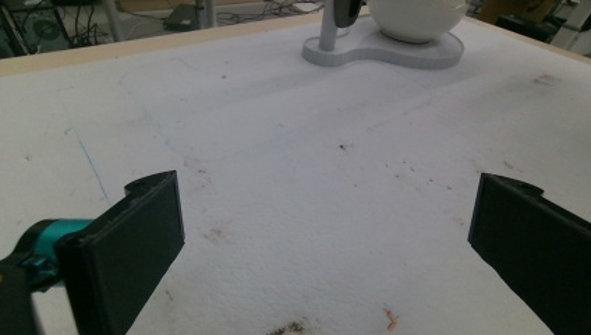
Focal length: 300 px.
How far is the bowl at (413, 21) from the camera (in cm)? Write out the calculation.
True span ≈ 10.4 cm
Opposite edges: (375, 21), (459, 21)
Span in pixels = 459 − 375 = 84 px
Depth = focal length × true span / span in pixels = 300 × 10.4 / 84 = 37.1 cm
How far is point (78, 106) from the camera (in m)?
0.268
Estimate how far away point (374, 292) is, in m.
0.167
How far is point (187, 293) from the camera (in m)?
0.155
